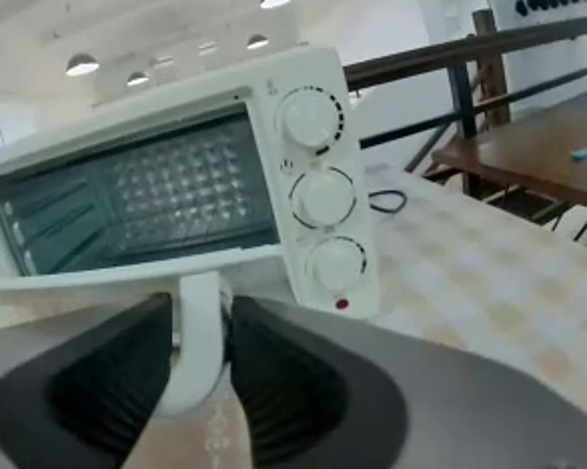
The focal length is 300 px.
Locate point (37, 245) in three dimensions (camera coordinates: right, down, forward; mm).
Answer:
(-321, 34, 305)

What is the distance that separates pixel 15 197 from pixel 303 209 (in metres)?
0.34

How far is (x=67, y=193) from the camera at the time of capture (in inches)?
14.68

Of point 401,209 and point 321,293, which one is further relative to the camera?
point 401,209

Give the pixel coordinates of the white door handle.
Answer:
(193, 327)

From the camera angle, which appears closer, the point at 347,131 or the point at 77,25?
the point at 347,131

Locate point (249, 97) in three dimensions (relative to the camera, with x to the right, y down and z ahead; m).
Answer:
(-0.032, -0.110, 0.227)

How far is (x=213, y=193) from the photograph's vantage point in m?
0.48

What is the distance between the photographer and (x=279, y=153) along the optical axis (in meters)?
0.24

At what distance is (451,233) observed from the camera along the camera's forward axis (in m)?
0.44

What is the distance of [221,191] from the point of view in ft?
1.59

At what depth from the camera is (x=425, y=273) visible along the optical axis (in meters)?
0.38

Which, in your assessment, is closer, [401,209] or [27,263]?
[27,263]

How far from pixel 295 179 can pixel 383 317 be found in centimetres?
18.2

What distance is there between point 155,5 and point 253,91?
5.74 m

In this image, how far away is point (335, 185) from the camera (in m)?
0.25

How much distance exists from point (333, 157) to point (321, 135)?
0.072 feet

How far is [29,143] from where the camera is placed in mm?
207
